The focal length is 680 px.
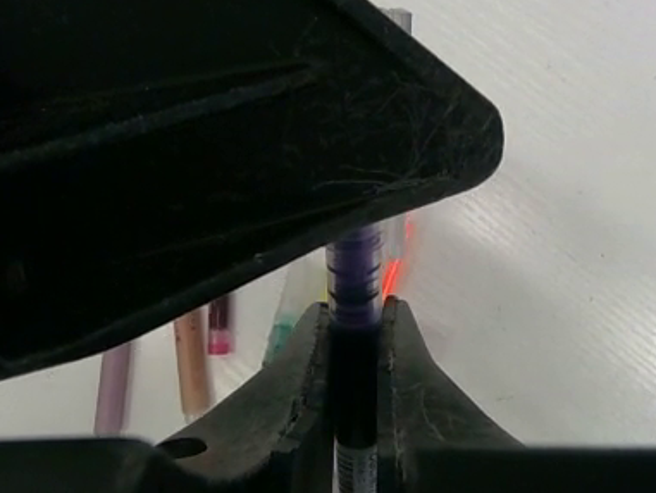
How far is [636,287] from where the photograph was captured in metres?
0.268

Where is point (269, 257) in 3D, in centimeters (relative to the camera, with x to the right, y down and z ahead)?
(-0.8, 0.1, 9.5)

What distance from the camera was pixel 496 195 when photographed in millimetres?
286

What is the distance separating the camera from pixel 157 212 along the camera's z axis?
85 mm

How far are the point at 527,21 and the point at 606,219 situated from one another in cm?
9.3

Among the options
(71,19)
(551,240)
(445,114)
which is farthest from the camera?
(551,240)

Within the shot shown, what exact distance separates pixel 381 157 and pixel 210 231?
2.6 centimetres

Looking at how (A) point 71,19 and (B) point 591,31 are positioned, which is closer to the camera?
(A) point 71,19

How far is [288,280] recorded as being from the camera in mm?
308

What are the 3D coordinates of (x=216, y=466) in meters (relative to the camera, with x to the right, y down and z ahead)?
(-0.011, 0.021, 0.066)

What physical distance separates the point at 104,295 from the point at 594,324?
0.766 ft

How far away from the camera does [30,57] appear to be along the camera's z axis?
72 millimetres

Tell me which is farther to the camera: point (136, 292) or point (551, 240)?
point (551, 240)

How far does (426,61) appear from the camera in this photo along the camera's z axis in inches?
3.66

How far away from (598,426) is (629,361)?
2.9 centimetres

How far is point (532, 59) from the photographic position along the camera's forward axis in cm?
28.7

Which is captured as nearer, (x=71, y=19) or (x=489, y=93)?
(x=71, y=19)

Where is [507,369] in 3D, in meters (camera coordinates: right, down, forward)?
(0.075, 0.051, 0.280)

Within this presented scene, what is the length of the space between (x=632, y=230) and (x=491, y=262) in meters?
0.059

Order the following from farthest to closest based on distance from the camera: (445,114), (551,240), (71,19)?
(551,240), (445,114), (71,19)

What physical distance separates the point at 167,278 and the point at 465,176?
0.153 ft

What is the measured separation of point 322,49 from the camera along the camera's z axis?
8.7cm

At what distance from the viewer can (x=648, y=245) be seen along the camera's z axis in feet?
0.880
